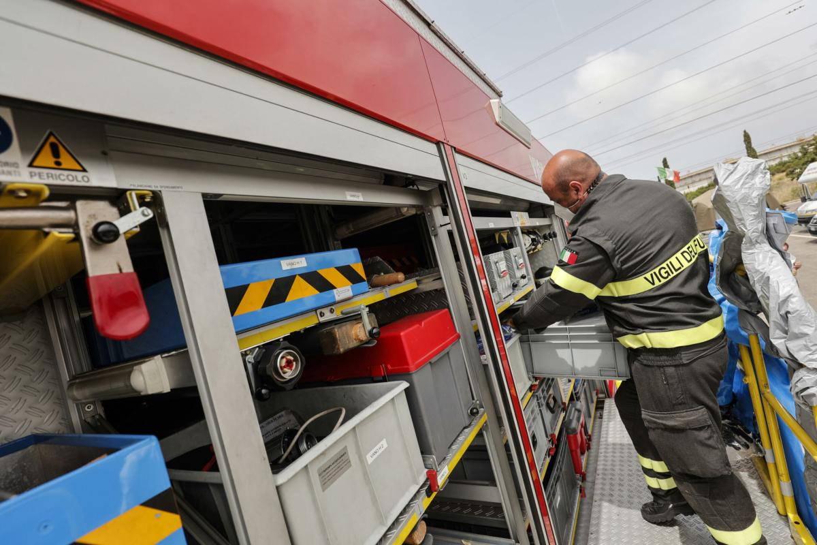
Need the farther of the metal latch near (120,225) and the black work boot from the camera.
=> That's the black work boot.
distance from camera to the yellow pole near (762,428)?
=> I'd say 183.0 cm.
Compared with the metal shelf near (182,365), is the red lever near (118,304) closer to the camera?
=> yes
How far does pixel (200,101) lie from the point of view of this shot?
=> I'd estimate 76.4 cm.
So how far away from us is pixel (212,293) in this picture?
=> Close to 78.5 cm.
Nearer to camera: pixel (171,326), or pixel (749,316)?
=> Pixel (171,326) is closer to the camera.
